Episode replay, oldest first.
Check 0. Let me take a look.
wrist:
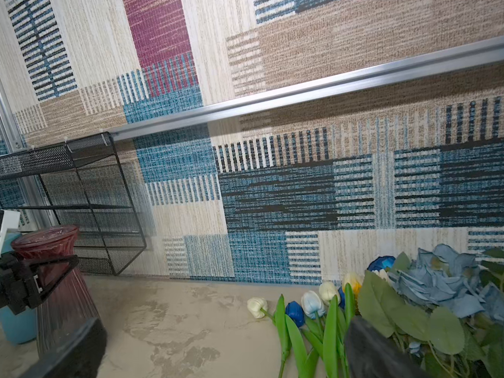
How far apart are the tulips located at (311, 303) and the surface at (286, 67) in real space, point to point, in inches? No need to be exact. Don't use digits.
sixteen inches

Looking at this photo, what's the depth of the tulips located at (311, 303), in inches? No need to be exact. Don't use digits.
seventeen inches

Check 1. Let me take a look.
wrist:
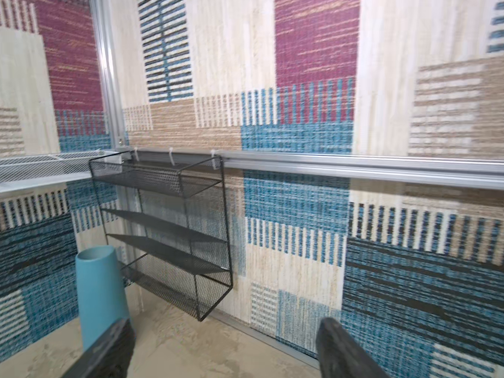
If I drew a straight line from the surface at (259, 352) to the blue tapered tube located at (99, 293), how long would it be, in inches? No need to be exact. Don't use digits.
fourteen inches

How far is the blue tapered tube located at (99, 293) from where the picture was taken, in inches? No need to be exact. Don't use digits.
eighteen inches

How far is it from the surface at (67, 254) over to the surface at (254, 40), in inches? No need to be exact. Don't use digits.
twenty-seven inches

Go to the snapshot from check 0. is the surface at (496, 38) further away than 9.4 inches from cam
yes

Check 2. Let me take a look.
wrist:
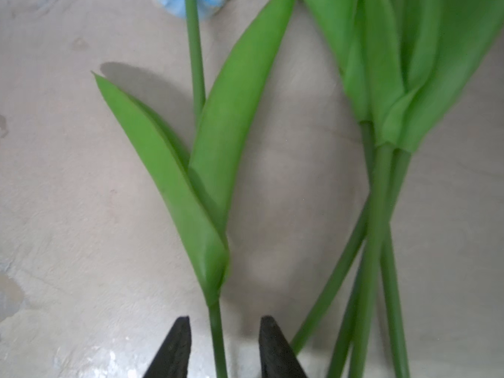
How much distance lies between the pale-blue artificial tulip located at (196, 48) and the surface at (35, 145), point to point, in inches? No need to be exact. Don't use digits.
four inches

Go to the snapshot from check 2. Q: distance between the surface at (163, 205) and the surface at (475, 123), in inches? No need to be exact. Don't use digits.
five inches

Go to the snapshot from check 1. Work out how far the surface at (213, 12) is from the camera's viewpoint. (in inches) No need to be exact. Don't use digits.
nineteen inches

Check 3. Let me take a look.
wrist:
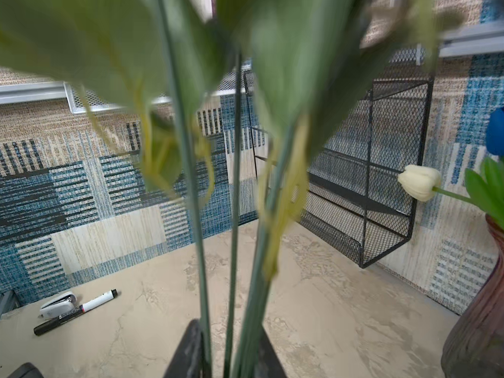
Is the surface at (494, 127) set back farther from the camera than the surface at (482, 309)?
no

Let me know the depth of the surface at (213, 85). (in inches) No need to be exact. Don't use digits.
three inches

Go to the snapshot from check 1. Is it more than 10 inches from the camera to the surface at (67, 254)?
yes

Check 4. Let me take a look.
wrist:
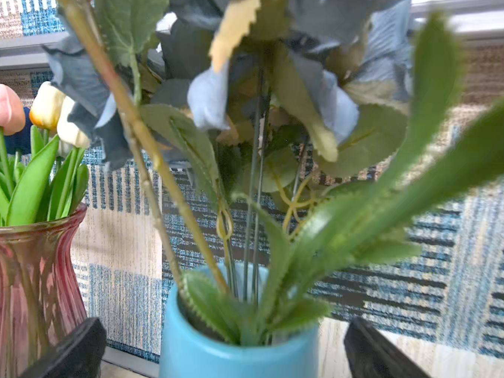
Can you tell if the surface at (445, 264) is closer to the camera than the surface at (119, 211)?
yes

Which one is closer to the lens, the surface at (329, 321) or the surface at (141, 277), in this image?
the surface at (329, 321)

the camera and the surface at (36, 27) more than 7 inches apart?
yes

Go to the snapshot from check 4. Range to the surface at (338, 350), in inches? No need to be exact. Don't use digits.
twelve inches

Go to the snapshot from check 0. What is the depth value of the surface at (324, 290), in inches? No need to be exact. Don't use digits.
nineteen inches

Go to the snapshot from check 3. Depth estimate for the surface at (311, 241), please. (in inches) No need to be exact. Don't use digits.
twenty-five inches

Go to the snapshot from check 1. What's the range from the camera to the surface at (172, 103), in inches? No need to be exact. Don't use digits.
twenty-four inches

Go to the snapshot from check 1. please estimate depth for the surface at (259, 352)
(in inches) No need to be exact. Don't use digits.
twenty-one inches

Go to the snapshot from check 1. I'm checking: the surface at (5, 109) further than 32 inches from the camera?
no

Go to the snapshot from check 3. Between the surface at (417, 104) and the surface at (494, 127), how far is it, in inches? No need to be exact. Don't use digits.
seven inches

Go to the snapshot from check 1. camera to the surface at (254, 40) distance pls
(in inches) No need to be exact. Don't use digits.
eighteen inches

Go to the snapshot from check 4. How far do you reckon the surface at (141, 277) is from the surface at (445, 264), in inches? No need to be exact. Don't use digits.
fourteen inches

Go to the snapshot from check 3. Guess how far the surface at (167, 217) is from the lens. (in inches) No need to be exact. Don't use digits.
twenty-seven inches

